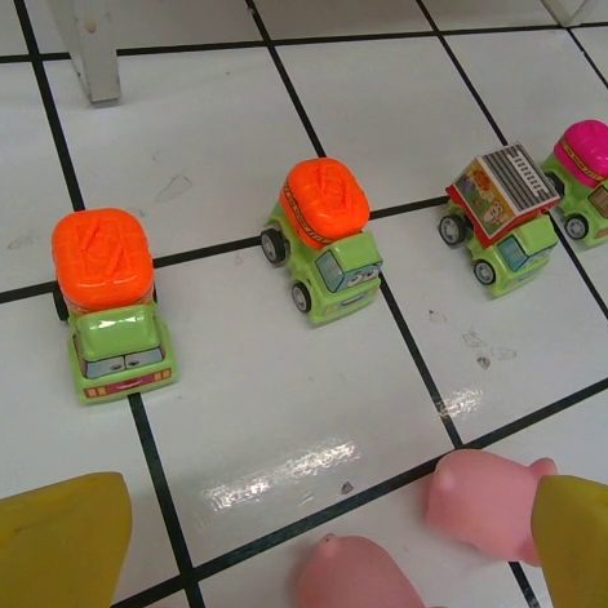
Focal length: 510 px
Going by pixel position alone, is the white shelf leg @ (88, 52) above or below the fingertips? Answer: above
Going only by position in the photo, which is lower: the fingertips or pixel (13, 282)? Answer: the fingertips
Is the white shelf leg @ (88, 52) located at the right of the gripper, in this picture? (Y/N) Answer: N
